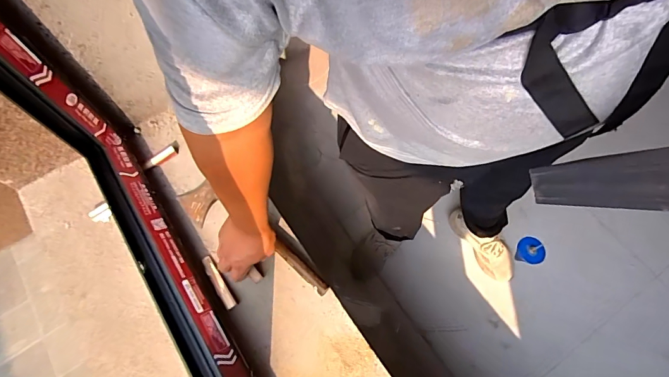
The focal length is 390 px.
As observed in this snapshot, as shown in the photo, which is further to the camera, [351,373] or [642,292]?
[642,292]

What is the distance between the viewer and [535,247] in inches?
24.53

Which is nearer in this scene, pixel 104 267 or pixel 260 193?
pixel 260 193

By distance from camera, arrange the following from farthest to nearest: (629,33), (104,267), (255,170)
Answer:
(104,267), (255,170), (629,33)

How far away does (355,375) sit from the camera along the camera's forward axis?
0.70m

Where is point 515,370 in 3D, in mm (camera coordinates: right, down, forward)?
(589, 593, 1261)

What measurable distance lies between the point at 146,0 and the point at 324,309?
0.60m

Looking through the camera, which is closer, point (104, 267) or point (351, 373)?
point (351, 373)

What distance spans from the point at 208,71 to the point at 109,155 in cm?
62.1

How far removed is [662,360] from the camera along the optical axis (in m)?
1.28

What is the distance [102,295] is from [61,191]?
10.69 inches

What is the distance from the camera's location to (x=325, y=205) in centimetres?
153.9

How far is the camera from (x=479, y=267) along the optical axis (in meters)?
1.37

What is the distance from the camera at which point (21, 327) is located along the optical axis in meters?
1.65

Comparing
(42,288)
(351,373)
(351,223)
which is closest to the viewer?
(351,373)

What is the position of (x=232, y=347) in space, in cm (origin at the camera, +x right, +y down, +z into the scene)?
(-17.9, 27.9, 67.8)

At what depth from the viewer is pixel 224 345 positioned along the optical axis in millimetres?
675

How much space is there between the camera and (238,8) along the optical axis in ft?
0.84

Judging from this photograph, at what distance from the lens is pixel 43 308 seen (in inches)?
65.56

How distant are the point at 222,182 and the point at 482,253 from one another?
108.7 centimetres

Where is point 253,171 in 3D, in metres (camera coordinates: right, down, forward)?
(-0.109, -0.023, 0.517)

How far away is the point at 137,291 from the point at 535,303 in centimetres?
123.0

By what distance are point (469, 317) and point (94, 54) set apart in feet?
4.28
